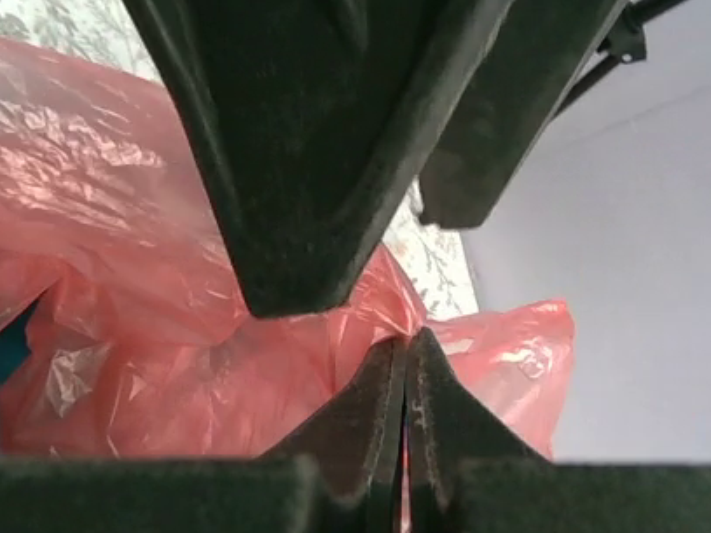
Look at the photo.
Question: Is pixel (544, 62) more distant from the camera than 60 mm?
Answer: yep

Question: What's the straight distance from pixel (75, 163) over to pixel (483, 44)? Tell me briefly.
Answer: Straight line: 148 mm.

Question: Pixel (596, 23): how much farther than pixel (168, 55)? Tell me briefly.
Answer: Estimated 51 mm.

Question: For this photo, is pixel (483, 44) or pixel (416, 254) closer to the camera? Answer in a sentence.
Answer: Pretty sure it's pixel (483, 44).

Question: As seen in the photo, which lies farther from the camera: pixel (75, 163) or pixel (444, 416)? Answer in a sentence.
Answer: That would be pixel (75, 163).

